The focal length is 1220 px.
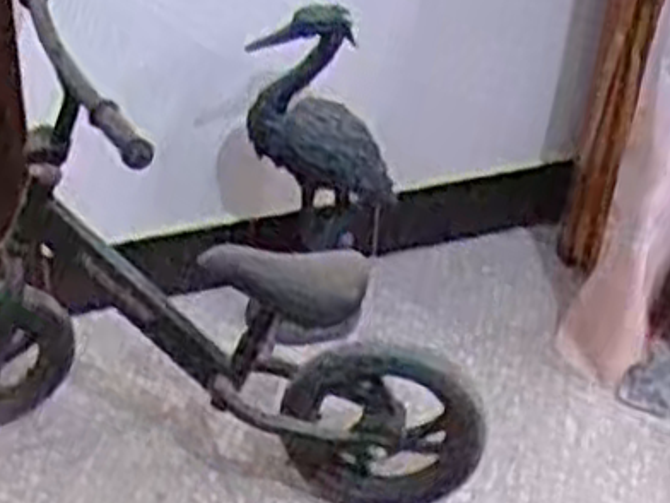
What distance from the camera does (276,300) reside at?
1421mm

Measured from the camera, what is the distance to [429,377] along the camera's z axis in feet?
4.751

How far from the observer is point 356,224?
1732mm

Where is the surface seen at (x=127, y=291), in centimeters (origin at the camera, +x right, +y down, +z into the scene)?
(-24.3, 4.7, 142.1)

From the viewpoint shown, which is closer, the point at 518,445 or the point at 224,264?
the point at 224,264

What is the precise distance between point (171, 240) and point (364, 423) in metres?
0.354

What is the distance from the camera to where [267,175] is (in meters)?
1.657

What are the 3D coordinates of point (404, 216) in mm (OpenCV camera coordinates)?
(101, -51, 1768)

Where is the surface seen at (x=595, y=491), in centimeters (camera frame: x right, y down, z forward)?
(34.2, 31.6, 160.3)

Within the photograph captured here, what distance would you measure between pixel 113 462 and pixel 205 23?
1.892 feet

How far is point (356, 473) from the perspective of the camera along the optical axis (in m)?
1.533

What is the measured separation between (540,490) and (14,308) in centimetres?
71.2

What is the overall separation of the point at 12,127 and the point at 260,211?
0.374m

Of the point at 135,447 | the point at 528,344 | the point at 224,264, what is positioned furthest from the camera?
the point at 528,344

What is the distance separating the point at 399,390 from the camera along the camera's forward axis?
1466 mm

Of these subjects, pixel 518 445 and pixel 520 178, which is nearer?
pixel 518 445

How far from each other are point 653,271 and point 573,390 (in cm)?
20.5

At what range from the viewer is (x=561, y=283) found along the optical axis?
1916 mm

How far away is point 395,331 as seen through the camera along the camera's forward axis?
158.0 centimetres

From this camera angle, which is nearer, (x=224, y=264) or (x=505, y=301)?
(x=224, y=264)

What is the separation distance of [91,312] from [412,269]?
0.457 m

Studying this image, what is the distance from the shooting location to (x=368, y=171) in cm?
161.0

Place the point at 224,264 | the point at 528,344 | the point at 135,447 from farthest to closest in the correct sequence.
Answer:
the point at 528,344 > the point at 135,447 > the point at 224,264
